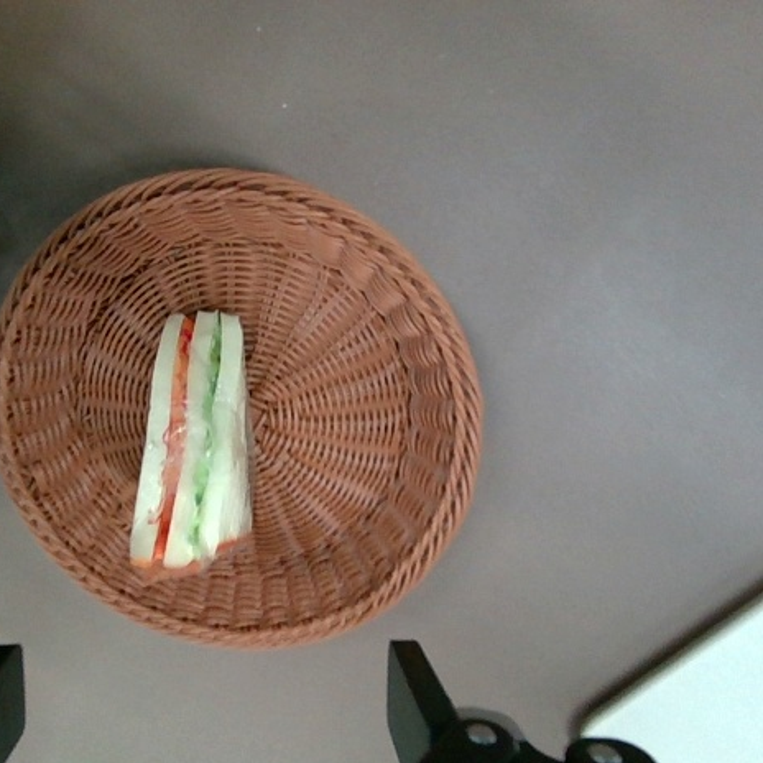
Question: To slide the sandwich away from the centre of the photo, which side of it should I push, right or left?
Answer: right

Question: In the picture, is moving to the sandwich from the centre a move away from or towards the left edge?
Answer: towards

